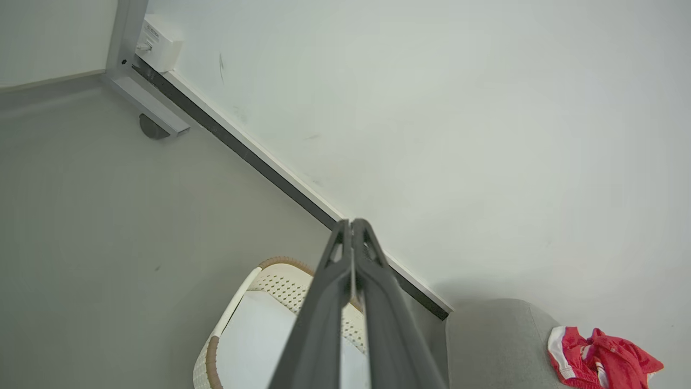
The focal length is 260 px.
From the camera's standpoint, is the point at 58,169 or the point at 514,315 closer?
the point at 58,169

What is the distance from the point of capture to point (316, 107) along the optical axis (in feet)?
2.031

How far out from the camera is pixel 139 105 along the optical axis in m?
0.530

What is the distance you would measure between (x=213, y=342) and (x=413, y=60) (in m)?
0.585

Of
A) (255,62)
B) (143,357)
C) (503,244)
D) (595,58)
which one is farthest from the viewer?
(503,244)

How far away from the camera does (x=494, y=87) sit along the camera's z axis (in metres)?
0.518

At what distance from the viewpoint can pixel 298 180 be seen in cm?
73.6

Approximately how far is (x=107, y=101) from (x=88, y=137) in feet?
0.390

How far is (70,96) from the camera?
1.656 ft

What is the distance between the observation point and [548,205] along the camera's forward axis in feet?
2.043

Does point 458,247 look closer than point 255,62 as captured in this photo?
No

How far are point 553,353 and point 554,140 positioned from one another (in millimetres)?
440

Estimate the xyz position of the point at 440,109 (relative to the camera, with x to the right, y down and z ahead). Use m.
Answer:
(0.203, -0.208, 0.562)

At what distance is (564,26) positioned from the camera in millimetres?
442

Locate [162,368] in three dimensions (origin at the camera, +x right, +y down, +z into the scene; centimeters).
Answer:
(-27.6, 24.4, 38.3)

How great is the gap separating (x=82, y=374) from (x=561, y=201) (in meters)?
0.936

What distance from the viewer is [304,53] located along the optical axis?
0.559 m
